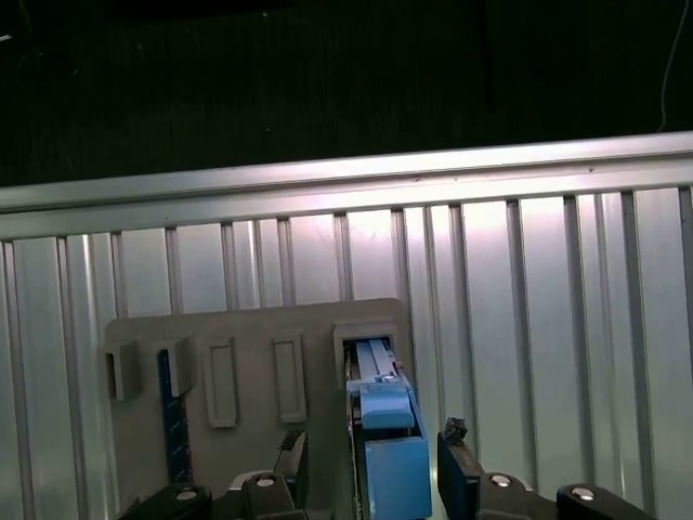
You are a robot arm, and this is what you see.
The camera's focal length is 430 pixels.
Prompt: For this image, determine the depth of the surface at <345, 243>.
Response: 29.7 centimetres

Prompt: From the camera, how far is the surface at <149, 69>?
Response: 105.6 centimetres

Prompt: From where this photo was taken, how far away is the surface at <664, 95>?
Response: 103.4 centimetres

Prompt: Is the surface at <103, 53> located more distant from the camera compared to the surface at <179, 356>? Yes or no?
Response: Yes

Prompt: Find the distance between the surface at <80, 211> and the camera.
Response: 29.6 centimetres

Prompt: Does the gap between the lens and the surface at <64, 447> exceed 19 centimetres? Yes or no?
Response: Yes

